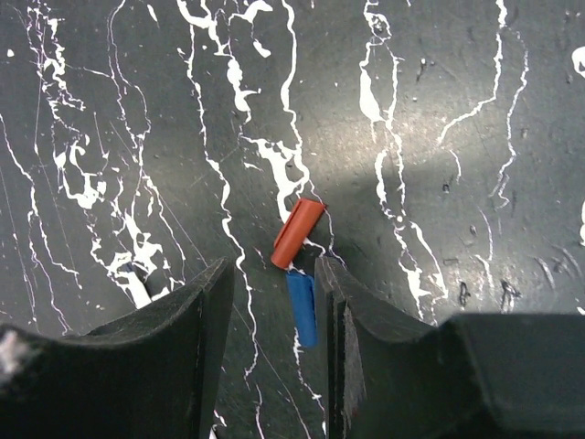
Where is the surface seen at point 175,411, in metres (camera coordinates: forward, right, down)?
(0.073, -0.024, 0.039)

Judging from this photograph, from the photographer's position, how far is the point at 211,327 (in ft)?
0.347

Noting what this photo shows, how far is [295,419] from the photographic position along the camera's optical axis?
8.56 inches

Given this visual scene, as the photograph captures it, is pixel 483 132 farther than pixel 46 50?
No

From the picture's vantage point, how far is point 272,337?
0.213 meters

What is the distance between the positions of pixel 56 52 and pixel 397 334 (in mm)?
256

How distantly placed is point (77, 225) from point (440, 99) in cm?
22.9

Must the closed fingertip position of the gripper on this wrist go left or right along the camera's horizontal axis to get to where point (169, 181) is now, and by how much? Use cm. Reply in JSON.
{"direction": "left", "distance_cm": 6.6}

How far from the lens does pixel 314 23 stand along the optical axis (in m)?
0.186

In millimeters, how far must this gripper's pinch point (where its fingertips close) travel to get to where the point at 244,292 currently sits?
71

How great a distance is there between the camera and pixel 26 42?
0.222 metres

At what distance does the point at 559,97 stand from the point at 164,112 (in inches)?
8.07

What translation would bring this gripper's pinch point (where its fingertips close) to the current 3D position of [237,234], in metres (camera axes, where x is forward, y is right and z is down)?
(0.060, -0.024, -0.010)

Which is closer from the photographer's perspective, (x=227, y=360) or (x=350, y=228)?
(x=350, y=228)

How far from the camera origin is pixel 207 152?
0.207 metres

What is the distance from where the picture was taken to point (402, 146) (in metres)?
0.185

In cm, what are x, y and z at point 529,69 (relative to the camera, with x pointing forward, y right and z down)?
(16.9, 11.2, -7.3)

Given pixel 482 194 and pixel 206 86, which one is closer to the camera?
pixel 482 194

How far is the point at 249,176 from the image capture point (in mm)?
203

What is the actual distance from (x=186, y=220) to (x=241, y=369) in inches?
3.80

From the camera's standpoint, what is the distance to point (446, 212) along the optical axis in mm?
185

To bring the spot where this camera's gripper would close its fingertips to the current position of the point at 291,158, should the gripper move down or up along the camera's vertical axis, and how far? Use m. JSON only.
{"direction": "up", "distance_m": 0.052}

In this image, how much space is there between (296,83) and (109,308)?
0.184 metres

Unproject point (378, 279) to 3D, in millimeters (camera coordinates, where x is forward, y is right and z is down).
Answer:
(197, 47, 31)

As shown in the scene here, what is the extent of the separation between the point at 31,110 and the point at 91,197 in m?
0.068
